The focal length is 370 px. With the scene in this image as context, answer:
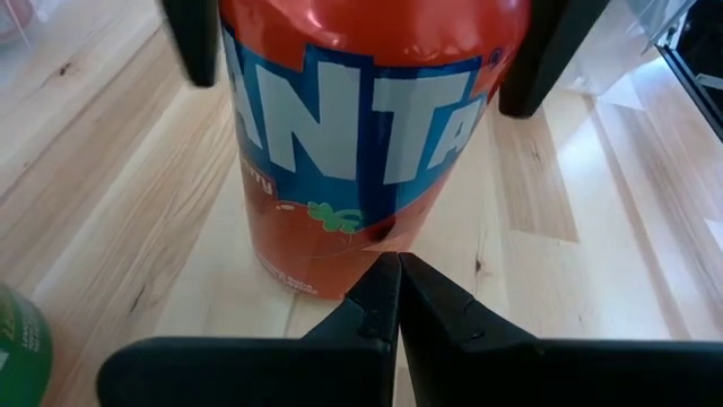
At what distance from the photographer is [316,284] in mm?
127

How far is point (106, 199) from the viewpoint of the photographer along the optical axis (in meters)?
0.153

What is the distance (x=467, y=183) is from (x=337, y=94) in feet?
0.472

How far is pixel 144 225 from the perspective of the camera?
149 millimetres

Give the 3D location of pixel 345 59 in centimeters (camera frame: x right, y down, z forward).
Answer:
(-0.3, -2.4, 6.1)

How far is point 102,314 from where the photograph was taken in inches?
4.99

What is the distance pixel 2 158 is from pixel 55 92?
0.151 ft

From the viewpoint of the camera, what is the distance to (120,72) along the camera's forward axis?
0.653 feet

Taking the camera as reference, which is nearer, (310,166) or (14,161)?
(310,166)

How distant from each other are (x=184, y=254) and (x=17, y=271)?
0.182 feet

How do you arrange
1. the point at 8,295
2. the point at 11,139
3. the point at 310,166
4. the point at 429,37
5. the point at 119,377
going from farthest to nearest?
the point at 11,139
the point at 8,295
the point at 310,166
the point at 429,37
the point at 119,377

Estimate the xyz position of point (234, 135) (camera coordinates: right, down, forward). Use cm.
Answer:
(-6.7, -3.7, 18.7)

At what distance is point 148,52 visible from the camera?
213mm

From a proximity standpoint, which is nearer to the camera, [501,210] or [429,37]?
[429,37]

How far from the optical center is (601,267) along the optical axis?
17.9cm

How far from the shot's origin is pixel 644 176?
0.747 feet

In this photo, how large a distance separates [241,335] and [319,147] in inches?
3.47

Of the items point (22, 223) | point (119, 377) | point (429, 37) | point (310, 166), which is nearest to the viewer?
point (119, 377)

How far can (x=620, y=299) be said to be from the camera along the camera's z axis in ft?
0.557

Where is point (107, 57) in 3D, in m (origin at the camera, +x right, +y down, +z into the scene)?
(-0.145, -0.085, 0.204)

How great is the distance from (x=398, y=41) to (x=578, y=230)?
174mm

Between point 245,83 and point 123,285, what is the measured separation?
4.10 inches
